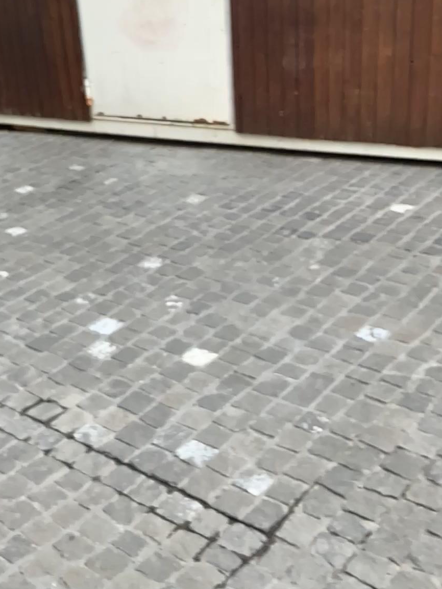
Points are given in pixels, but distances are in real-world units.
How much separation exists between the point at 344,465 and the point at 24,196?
9.04 ft

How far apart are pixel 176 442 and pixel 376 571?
728mm

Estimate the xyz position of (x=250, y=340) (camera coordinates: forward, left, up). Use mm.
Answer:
(3047, -108, -166)

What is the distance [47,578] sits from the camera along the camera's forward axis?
202 centimetres

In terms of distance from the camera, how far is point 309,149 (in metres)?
4.85

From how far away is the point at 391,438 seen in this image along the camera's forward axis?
250cm

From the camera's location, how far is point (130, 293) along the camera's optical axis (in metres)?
3.42

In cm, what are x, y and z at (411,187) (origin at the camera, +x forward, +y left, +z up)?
(435, -97, 55)

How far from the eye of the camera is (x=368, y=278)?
11.3 ft

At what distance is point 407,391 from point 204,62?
2791mm

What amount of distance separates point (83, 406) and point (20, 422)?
0.21 metres

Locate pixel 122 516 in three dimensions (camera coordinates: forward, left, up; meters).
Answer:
(2.24, 0.26, -0.59)

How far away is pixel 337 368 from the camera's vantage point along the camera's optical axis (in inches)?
113

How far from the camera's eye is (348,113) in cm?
461

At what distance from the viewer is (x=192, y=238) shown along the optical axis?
12.8 ft

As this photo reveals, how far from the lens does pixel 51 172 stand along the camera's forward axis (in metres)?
4.85
